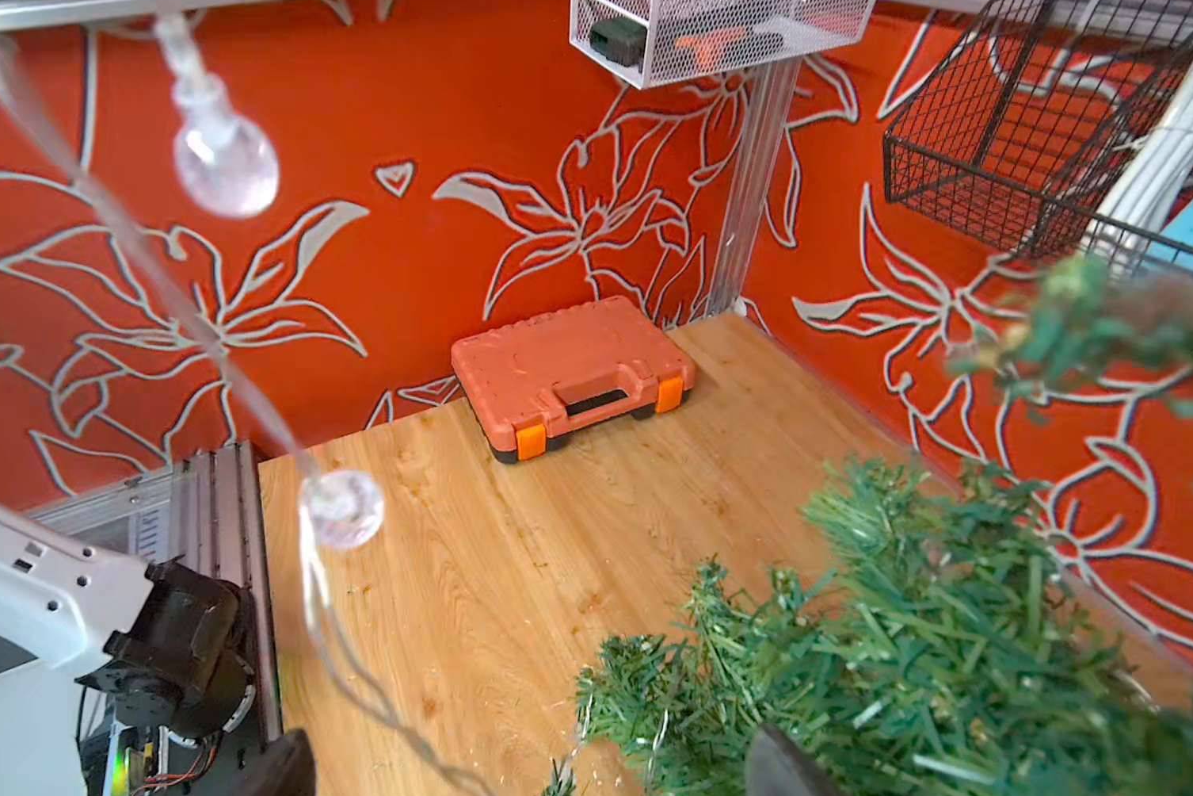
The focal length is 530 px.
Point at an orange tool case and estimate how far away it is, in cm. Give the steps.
Location: (577, 365)
Edge pixels: (472, 406), (668, 338)
Span in pixels = sqrt((668 - 472)^2 + (406 - 338)^2) = 207 px
Actual span ≈ 26.9 cm
Distance from the camera = focal length * actual span / span in pixels = 530 * 26.9 / 207 = 68.9 cm
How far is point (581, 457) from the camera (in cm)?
63.6
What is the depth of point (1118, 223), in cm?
31.7
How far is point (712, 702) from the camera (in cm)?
21.2
